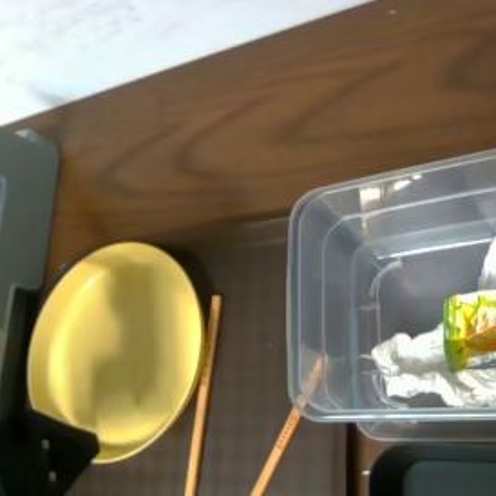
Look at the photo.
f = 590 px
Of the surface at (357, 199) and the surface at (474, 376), the surface at (474, 376) is lower.
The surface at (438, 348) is 2.8 centimeters above the table.
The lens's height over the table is 38.6 centimeters.
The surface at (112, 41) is 5.1 centimeters above the table.
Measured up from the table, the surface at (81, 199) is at 0.0 centimeters.
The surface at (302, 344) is 9.8 centimeters above the table.
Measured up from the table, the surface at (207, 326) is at 0.0 centimeters.
